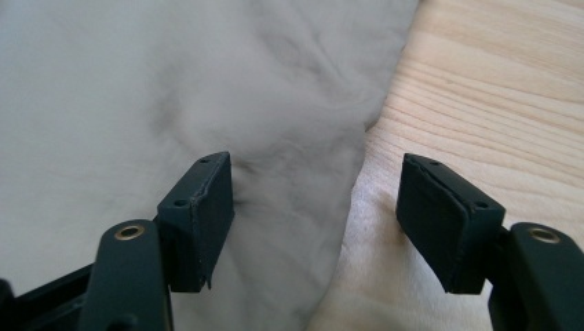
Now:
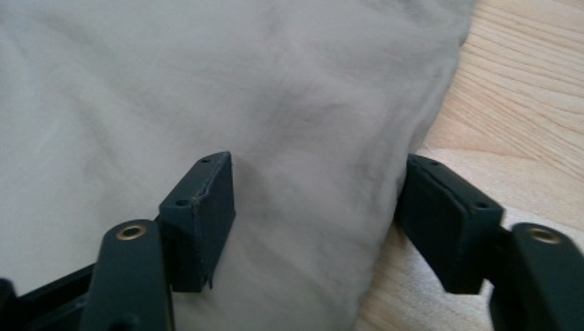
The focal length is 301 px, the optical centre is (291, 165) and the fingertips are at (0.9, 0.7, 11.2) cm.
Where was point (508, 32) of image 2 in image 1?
[439, 93]
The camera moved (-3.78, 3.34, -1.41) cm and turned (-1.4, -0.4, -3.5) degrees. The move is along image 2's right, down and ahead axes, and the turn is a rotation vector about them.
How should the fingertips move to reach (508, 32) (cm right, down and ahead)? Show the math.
Same point in image 1: (439, 93)
Lens distortion: small
Without the rotation = (439, 93) rotated by (1.4, 0.4, 3.5) degrees = (447, 94)
Disparity in y = 94 - 32 = 62 px
Pixels from centre = 94 - 165 = -71 px
Depth = (focal length · move down - pixels from centre · move ahead) / disparity = (301 · 3.34 - (-71) · (-1.41)) / 62 = (1005.34 - 100.11) / 62 = 905.23 / 62 = 14.6 cm
Right of the camera ≈ 10.7 cm
Down from the camera ≈ -6.6 cm
Offset = (right, down, depth) - fingertips = (10.7, -6.6, 14.6) - (0.9, 0.7, 11.2) = (9.8, -7.3, 3.4) cm
If I closed now, would that point be between the fingertips? no
